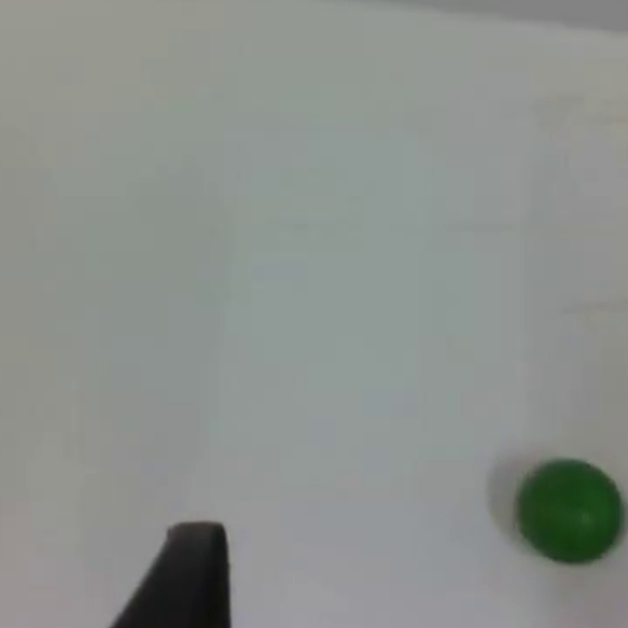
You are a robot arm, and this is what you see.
Q: Does the green ball fit in 2 centimetres of space side to side?
A: No
